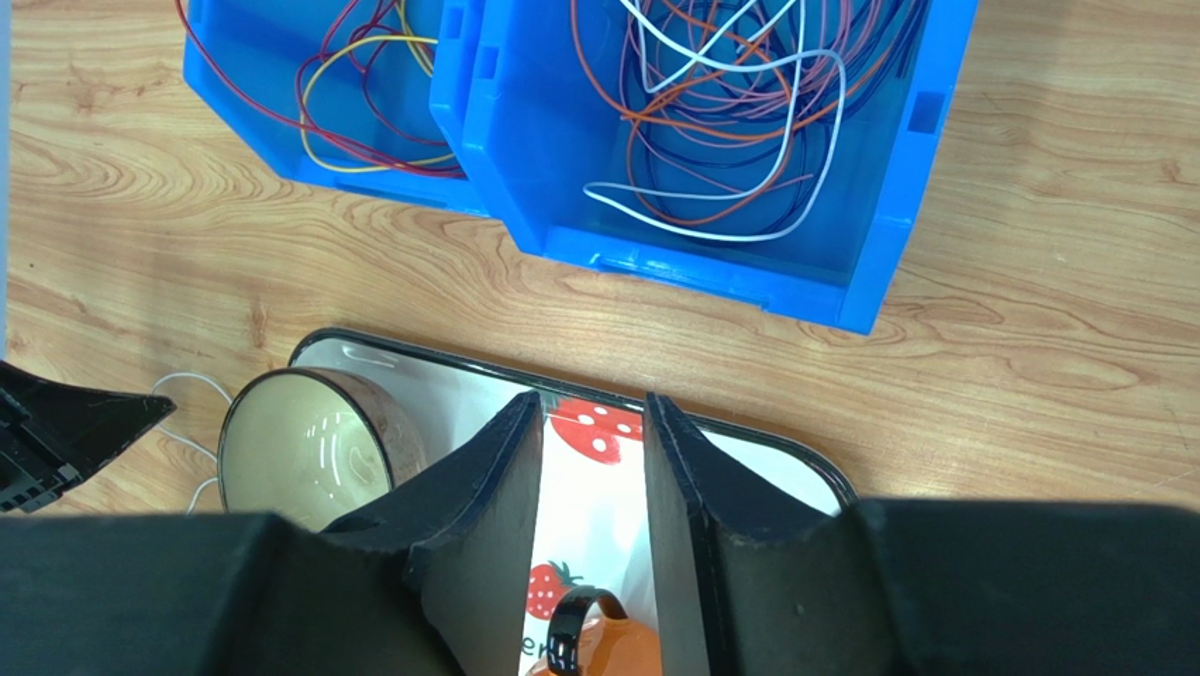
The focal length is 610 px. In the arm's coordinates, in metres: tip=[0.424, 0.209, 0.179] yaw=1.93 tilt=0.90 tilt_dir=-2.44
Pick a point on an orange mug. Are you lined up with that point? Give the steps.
Orange mug: pixel (606, 647)
Where the gripper would land if lowered straight down: (722, 355)
Gap right in the image ≈ -0.047 m
Gap up in the image ≈ -0.140 m
Image right, in the arm's axes = (cos(yaw), sin(yaw)) = (cos(1.93), sin(1.93)) = (-0.352, 0.936)
Image up, in the arm's axes = (-sin(yaw), cos(yaw)) = (-0.936, -0.352)
Move = gap right × image right + gap up × image up = -0.047 × (-0.352, 0.936) + (-0.140) × (-0.936, -0.352) = (0.148, 0.005) m
Target = tip + move = (0.424, 0.209) + (0.148, 0.005) = (0.572, 0.214) m
Distance to move = √(0.148² + 0.005²) = 0.148 m
Lined up (within 0.02 m)? 0.148 ≥ 0.02, so no
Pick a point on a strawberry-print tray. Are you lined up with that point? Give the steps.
Strawberry-print tray: pixel (451, 390)
Where the gripper would land if lowered straight down: (722, 355)
Gap right in the image ≈ -0.159 m
Gap up in the image ≈ -0.026 m
Image right, in the arm's axes = (cos(yaw), sin(yaw)) = (cos(1.93), sin(1.93)) = (-0.352, 0.936)
Image up, in the arm's axes = (-sin(yaw), cos(yaw)) = (-0.936, -0.352)
Move = gap right × image right + gap up × image up = -0.159 × (-0.352, 0.936) + (-0.026) × (-0.936, -0.352) = (0.080, -0.140) m
Target = tip + move = (0.424, 0.209) + (0.080, -0.140) = (0.504, 0.069) m
Distance to move = √(0.080² + (-0.140)²) = 0.161 m
Lined up (within 0.02 m)? 0.161 ≥ 0.02, so no
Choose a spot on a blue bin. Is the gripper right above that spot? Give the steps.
Blue bin: pixel (544, 133)
Where the gripper would land if lowered straight down: (722, 355)
Gap right in the image ≈ -0.057 m
Gap up in the image ≈ 0.094 m
Image right, in the arm's axes = (cos(yaw), sin(yaw)) = (cos(1.93), sin(1.93)) = (-0.352, 0.936)
Image up, in the arm's axes = (-sin(yaw), cos(yaw)) = (-0.936, -0.352)
Move = gap right × image right + gap up × image up = -0.057 × (-0.352, 0.936) + 0.094 × (-0.936, -0.352) = (-0.068, -0.086) m
Target = tip + move = (0.424, 0.209) + (-0.068, -0.086) = (0.356, 0.123) m
Distance to move = √((-0.068)² + (-0.086)²) = 0.110 m
Lined up (within 0.02 m)? 0.110 ≥ 0.02, so no
